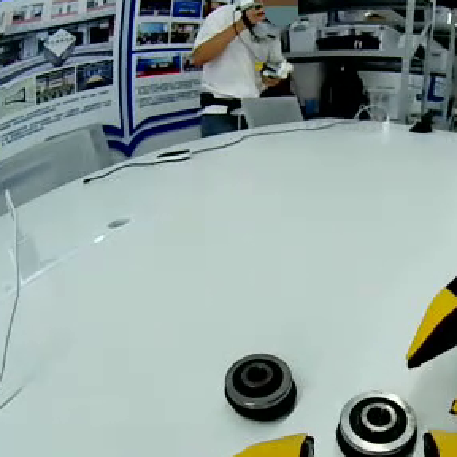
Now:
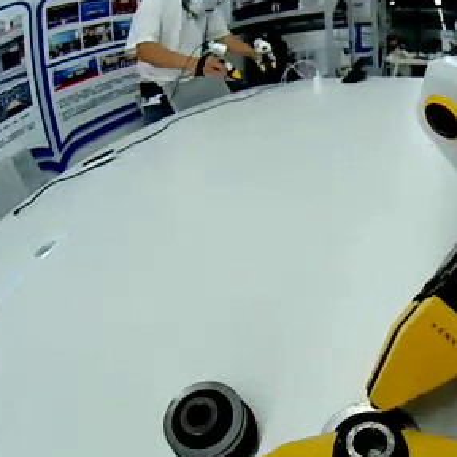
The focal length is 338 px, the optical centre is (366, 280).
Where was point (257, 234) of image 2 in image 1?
[318, 257]
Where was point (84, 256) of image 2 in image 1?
[159, 239]
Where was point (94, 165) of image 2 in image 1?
[170, 159]
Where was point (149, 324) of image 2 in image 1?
[218, 307]
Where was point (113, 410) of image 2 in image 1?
[176, 363]
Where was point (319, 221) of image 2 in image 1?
[370, 257]
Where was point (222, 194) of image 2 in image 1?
[291, 217]
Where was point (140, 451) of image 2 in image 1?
[194, 396]
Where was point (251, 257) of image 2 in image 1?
[310, 275]
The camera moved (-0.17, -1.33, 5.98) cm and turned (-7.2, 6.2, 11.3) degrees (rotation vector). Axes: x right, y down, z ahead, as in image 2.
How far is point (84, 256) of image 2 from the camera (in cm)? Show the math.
Match in image 1: (159, 239)
Lens distortion: too large to triangulate
Depth by eye ≈ 27.8 cm
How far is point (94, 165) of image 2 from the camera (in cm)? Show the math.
Match in image 1: (170, 159)
Lens distortion: too large to triangulate
Depth by eye ≈ 60.7 cm
